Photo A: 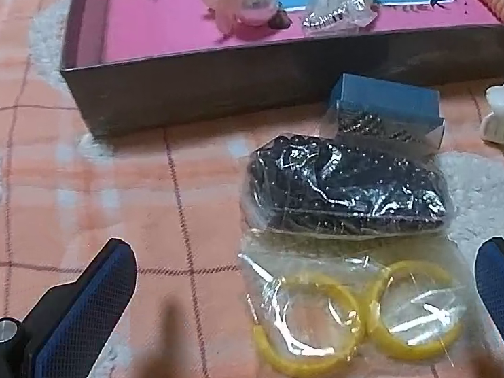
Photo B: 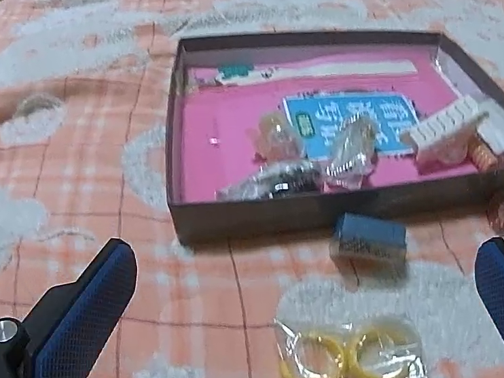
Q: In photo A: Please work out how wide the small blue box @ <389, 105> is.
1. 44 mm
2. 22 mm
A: 2. 22 mm
